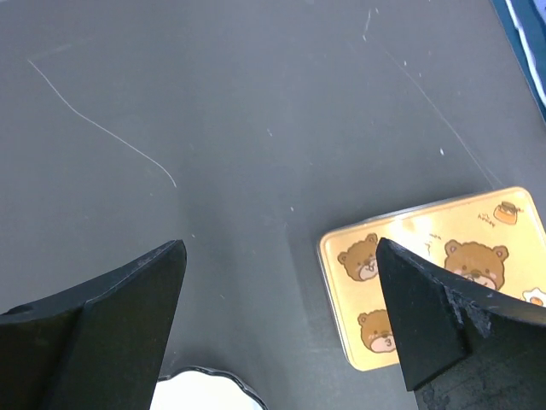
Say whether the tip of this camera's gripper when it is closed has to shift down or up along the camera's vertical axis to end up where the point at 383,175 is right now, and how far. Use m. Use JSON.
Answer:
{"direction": "up", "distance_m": 0.050}

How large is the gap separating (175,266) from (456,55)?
0.384 m

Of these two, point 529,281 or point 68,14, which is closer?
point 529,281

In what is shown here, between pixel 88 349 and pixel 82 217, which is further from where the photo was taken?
pixel 82 217

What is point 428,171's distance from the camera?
13.59 inches

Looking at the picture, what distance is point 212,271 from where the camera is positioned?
33.7 centimetres

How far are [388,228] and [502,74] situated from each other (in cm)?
23.5

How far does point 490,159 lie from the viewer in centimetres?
34.4

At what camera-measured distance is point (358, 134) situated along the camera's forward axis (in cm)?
35.5

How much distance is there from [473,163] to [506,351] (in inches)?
13.04

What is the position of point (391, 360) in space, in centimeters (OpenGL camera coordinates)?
(9.0, -12.2, -26.2)

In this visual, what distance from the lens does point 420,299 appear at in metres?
0.103

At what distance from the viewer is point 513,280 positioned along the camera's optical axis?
0.273 m

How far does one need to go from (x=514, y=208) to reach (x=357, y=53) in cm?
22.5

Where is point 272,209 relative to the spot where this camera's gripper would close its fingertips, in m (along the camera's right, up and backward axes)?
(-0.006, 0.015, -0.196)

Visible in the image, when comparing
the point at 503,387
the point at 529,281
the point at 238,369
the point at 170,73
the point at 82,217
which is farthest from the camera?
the point at 170,73

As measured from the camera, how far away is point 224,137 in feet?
1.184

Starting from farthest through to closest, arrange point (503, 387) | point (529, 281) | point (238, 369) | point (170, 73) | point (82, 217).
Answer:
point (170, 73) > point (82, 217) > point (238, 369) > point (529, 281) > point (503, 387)

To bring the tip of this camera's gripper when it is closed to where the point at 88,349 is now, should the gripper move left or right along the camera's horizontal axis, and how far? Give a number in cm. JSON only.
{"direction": "left", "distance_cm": 4.5}

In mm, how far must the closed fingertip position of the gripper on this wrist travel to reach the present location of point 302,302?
196

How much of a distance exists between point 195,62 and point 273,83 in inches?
3.66

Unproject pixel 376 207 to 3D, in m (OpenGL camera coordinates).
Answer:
(0.102, -0.002, -0.341)

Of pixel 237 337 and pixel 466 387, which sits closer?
pixel 466 387

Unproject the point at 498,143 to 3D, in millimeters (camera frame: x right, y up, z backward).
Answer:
(233, 65, -347)

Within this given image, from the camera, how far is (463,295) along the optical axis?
0.084 m

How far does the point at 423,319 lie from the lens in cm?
10.0

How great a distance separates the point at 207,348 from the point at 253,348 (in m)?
0.045
